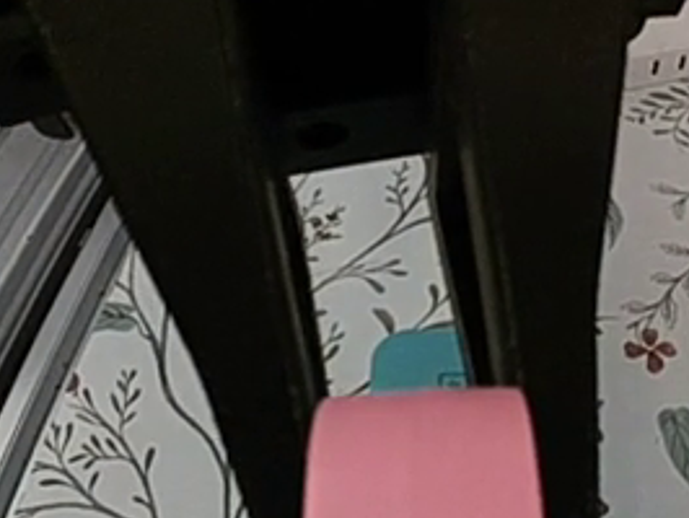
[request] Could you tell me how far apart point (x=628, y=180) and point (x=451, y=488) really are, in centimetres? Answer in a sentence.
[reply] A straight line from point (x=628, y=180) to point (x=451, y=488) would be 25.5 centimeters long.
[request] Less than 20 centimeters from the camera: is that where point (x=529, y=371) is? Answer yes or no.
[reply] yes
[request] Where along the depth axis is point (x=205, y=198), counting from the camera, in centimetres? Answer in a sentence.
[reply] Looking through the camera, point (x=205, y=198) is about 7.8 centimeters away.
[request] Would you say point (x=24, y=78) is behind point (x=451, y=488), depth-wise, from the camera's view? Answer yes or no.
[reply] yes
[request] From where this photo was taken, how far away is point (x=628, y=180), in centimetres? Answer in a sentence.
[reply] Relative to the camera, point (x=628, y=180) sits at a depth of 29.4 centimeters.
